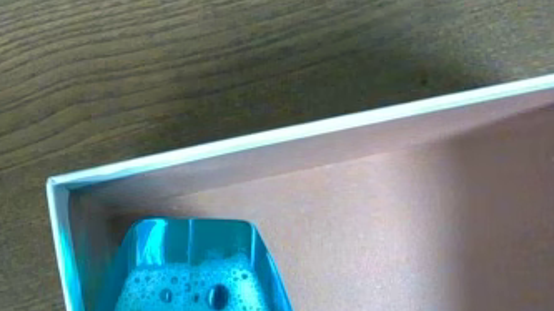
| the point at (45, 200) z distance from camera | 20.7 cm |
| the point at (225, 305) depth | 8.4 cm |
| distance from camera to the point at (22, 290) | 20.0 cm |
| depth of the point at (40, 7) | 22.1 cm |
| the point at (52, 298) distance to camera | 20.1 cm |
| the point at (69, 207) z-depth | 12.4 cm |
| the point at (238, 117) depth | 22.4 cm |
